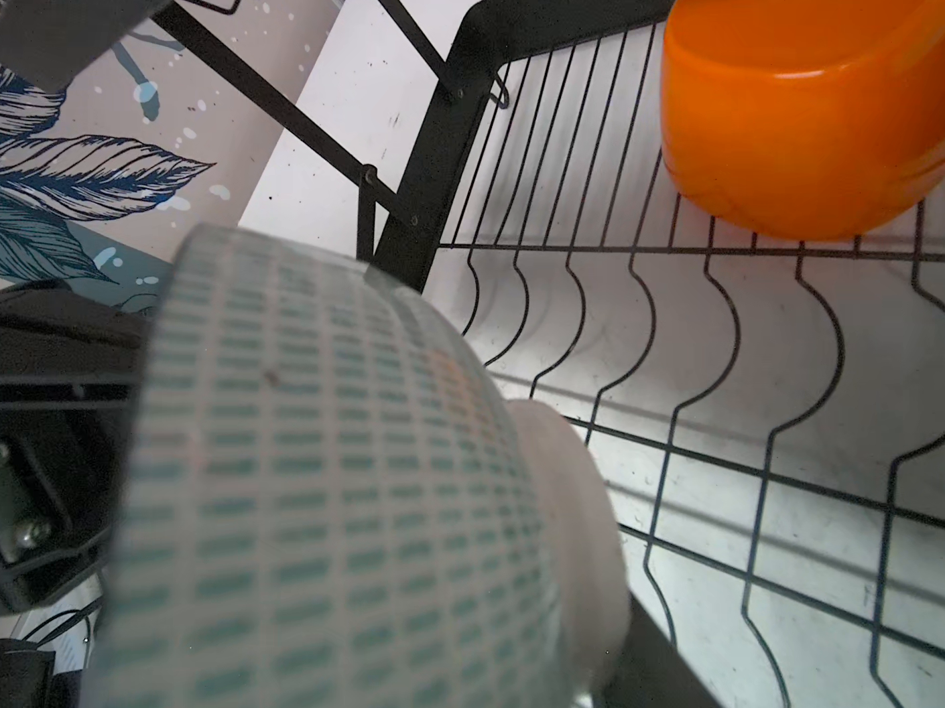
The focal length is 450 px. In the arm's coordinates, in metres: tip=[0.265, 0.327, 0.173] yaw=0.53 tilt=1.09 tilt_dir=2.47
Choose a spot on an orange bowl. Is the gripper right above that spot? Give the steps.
Orange bowl: pixel (838, 37)
Where the gripper would land: (625, 574)
Offset right in the image ~ 0.115 m
Offset up in the image ~ 0.135 m
Image right, in the arm's axes = (cos(yaw), sin(yaw)) = (cos(0.53), sin(0.53)) = (0.863, 0.506)
Image up, in the arm's axes = (-sin(yaw), cos(yaw)) = (-0.506, 0.863)
Move = offset right * image right + offset up * image up = 0.115 * (0.863, 0.506) + 0.135 * (-0.506, 0.863) = (0.031, 0.175) m
Target = tip + move = (0.265, 0.327) + (0.031, 0.175) = (0.296, 0.502) m
Length of the move = sqrt(0.031**2 + 0.175**2) = 0.178 m
Lined up (within 0.02 m)? 0.178 >= 0.02, so no
